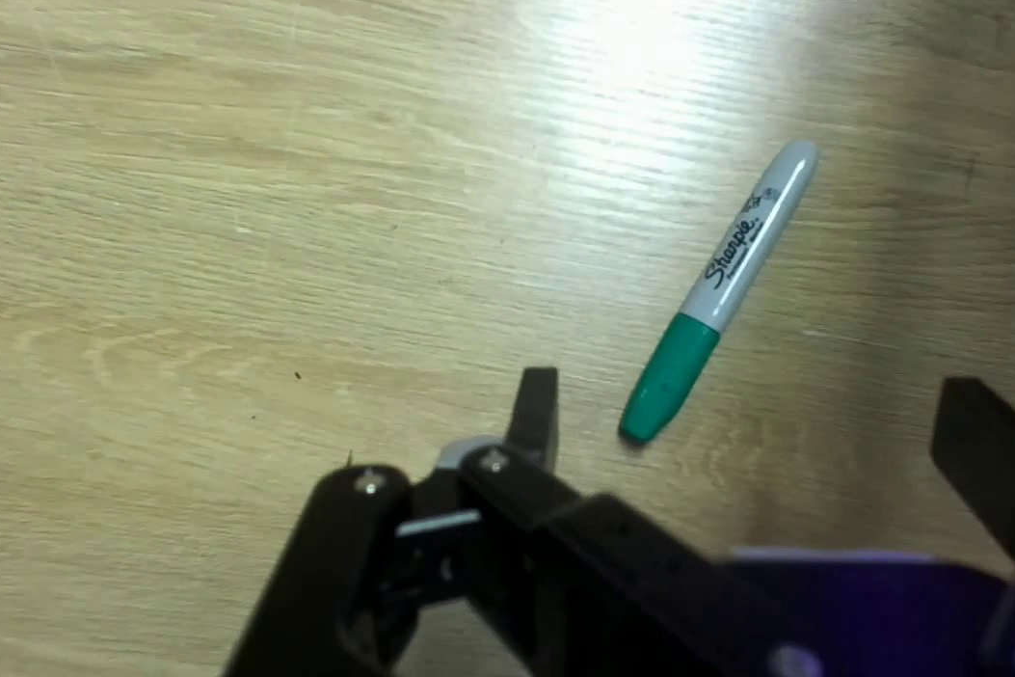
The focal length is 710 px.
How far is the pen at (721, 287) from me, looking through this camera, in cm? About 27.8 cm from the camera.
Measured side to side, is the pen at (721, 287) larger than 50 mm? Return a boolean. false
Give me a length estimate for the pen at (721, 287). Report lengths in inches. Looks like 5.5 in.
